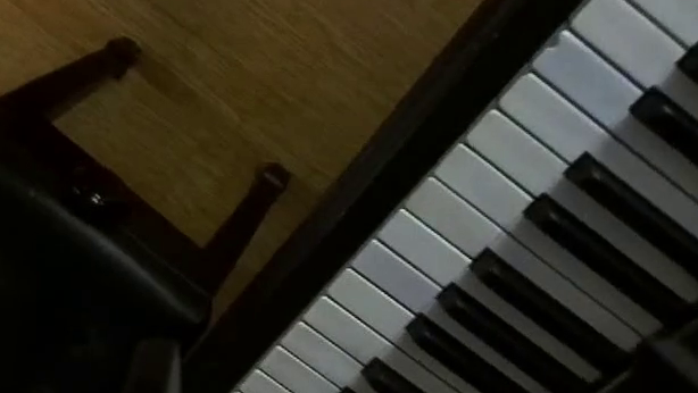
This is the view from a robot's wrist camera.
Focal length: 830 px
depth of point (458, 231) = 45 centimeters.
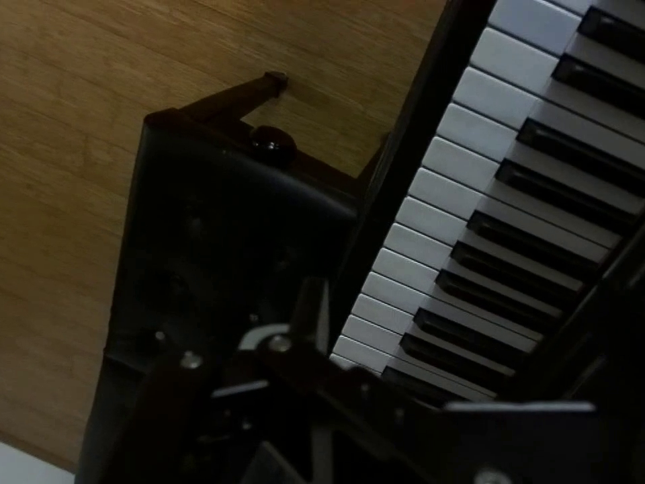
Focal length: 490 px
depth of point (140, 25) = 116 centimeters.
